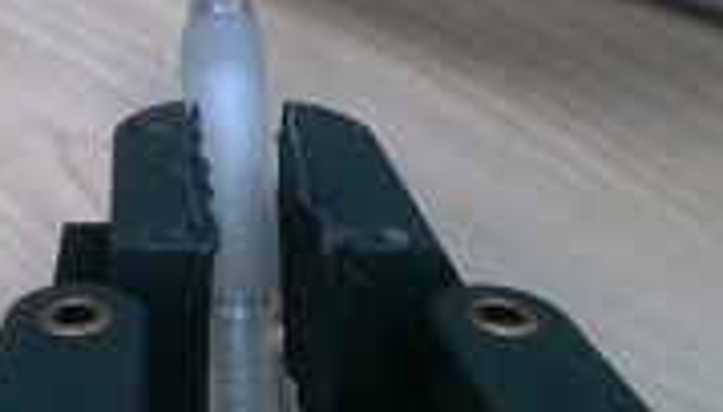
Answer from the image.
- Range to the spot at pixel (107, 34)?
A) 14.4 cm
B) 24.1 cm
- A
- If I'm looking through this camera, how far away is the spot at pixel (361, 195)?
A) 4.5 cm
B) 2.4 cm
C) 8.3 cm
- C
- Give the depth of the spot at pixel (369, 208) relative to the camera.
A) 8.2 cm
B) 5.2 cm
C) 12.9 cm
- A
